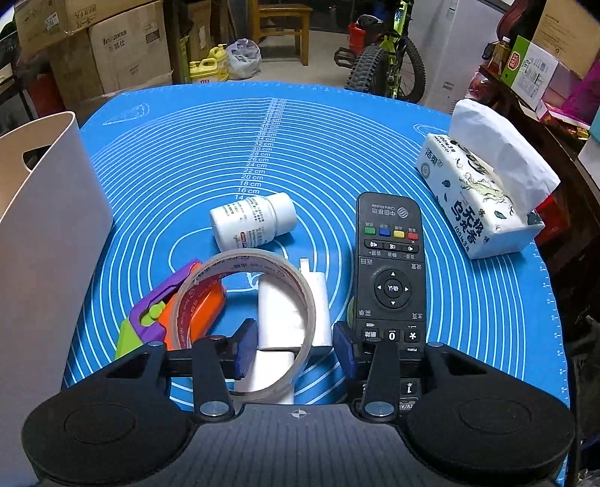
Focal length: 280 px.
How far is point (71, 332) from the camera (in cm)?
16.1
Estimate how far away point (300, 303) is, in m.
0.168
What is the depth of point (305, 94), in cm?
37.2
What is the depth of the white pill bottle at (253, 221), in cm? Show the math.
Real size: about 6.3 cm
Edge pixels: (214, 233), (295, 210)
Size in the image = sqrt((295 - 214)^2 + (233 - 210)^2) = 84 px
Depth = focal length * real size / size in the image = 280 * 6.3 / 84 = 21.0 cm
